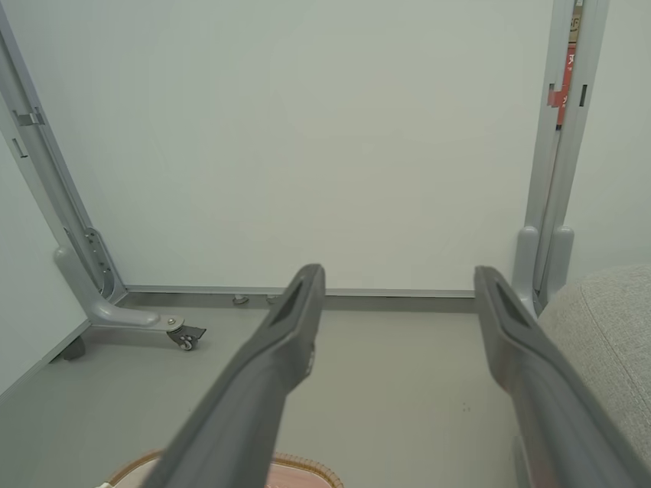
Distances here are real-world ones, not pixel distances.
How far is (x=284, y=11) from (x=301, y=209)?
1.144 ft

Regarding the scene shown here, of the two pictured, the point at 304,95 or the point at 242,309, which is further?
the point at 242,309

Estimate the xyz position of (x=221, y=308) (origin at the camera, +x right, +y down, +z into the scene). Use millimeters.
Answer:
(-258, 164, 1000)

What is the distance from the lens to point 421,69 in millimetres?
611

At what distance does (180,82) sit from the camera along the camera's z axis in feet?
2.37

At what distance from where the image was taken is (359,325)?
2.802 ft

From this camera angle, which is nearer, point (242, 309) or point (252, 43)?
point (252, 43)

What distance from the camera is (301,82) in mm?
670

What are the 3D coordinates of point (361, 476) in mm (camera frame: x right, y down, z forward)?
(54, 351, 559)

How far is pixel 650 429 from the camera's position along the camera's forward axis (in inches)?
9.14

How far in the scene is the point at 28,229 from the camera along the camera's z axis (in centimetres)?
75.9

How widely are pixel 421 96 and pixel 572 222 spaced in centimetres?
37.8

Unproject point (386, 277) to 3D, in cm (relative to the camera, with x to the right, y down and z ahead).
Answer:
(13.5, 7.4, 81.9)

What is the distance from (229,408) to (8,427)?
96.1 centimetres

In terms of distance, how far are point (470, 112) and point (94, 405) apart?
89.3cm

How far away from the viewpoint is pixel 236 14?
2.107 ft

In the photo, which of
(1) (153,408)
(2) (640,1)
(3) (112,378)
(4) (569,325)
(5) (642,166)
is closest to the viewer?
(4) (569,325)

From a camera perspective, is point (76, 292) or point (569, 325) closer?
point (569, 325)

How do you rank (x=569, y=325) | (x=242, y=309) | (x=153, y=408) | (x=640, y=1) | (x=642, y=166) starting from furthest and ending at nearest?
1. (x=242, y=309)
2. (x=153, y=408)
3. (x=642, y=166)
4. (x=640, y=1)
5. (x=569, y=325)

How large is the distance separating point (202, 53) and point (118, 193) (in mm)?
365

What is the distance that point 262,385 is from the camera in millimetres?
76

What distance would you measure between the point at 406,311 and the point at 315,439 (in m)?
0.36

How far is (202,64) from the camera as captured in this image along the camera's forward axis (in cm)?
69.6
